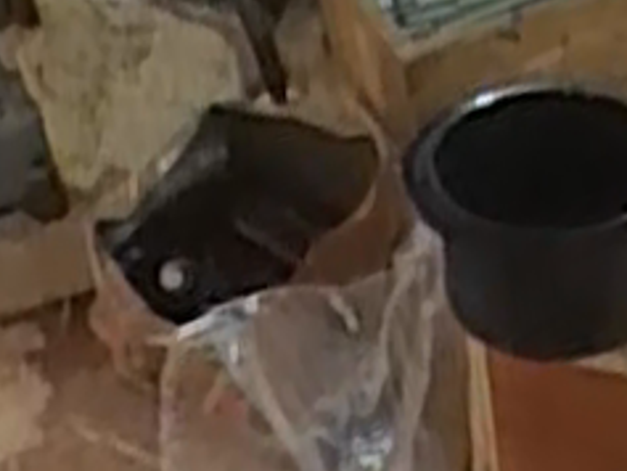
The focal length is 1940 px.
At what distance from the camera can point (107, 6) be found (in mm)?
998

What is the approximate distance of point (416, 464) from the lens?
2.465 feet

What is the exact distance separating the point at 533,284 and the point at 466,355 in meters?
0.066

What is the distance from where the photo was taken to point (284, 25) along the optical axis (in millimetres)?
1005

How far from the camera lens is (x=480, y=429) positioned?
74.7 centimetres

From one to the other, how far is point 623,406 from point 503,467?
0.224ft

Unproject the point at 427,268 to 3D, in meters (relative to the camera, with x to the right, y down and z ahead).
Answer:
(0.043, 0.012, 0.737)

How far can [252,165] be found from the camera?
0.836 m

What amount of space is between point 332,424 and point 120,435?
0.447 ft

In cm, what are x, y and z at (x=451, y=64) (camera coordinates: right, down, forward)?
(6.1, -7.6, 86.9)

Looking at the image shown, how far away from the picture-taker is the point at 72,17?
999mm

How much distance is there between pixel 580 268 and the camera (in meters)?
0.665

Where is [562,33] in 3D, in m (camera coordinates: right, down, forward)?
(0.115, -0.094, 0.905)

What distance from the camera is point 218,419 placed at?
784 millimetres

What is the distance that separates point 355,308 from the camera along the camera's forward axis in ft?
2.445
